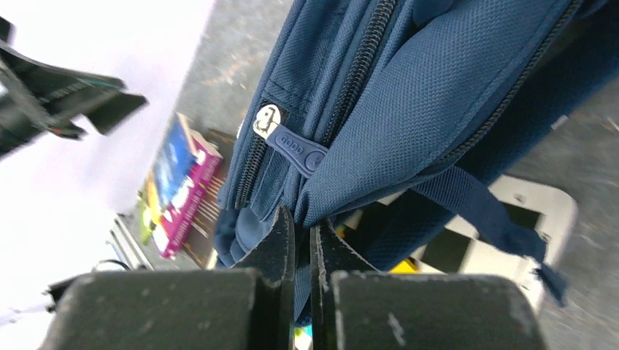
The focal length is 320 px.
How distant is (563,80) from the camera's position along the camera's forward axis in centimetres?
19.4

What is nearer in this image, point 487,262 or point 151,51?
point 487,262

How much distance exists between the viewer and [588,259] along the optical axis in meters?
0.21

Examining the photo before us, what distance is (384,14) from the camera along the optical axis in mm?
111

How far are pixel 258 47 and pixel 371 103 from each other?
48.4 cm

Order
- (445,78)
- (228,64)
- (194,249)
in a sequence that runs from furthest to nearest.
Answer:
(228,64), (194,249), (445,78)

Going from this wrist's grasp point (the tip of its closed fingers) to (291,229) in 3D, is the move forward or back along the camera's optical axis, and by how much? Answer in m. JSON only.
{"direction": "back", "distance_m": 0.040}

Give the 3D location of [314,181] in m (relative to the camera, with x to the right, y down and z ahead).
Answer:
(0.003, 0.002, 0.115)

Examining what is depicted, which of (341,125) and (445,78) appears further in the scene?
(341,125)

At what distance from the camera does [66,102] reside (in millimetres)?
336

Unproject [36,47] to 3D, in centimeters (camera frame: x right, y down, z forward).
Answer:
(-50.2, -23.7, 57.8)

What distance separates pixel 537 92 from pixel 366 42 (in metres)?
0.15

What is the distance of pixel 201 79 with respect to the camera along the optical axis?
64.5cm

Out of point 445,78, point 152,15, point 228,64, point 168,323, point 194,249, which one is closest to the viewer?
point 168,323

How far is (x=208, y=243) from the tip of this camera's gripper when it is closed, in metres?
0.38

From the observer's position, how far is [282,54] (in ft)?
0.43

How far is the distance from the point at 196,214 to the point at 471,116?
1.616ft

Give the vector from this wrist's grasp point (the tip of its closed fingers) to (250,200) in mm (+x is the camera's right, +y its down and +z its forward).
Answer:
(-27, -4, 10)

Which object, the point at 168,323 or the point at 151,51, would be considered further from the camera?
the point at 151,51

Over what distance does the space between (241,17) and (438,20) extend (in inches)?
23.03

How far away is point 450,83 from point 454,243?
0.22 m

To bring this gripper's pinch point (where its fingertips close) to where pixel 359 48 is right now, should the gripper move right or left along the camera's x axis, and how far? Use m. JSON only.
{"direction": "right", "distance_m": 0.021}

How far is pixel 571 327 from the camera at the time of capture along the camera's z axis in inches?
8.37

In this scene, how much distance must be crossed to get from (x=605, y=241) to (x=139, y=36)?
0.81 meters

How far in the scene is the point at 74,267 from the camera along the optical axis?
0.74 m

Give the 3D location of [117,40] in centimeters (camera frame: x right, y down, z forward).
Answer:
(-39.9, -28.5, 65.6)

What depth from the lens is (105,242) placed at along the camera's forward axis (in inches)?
30.41
